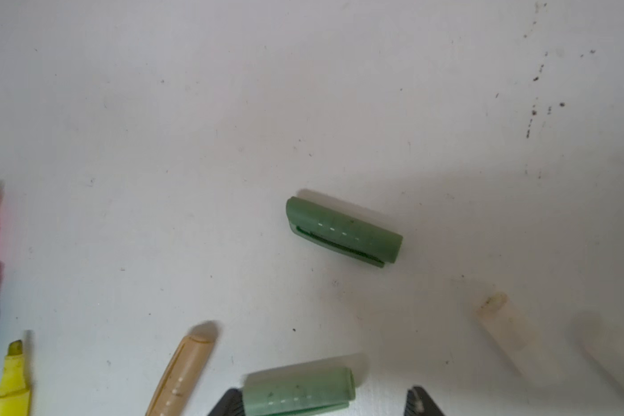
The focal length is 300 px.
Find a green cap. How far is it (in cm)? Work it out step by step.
Pixel: (333, 229)
Edge pixels: (286, 213), (397, 254)
Apparent size = sqrt((397 - 286)^2 + (254 - 213)^2) = 118 px
True size: about 5.5 cm
Distance = focal length * true size / apparent size = 300 * 5.5 / 118 = 14.0 cm
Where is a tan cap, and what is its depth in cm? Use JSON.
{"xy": [187, 363], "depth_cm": 14.5}
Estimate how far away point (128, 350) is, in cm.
16.2
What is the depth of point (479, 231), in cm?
14.1
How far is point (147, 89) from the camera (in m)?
0.179
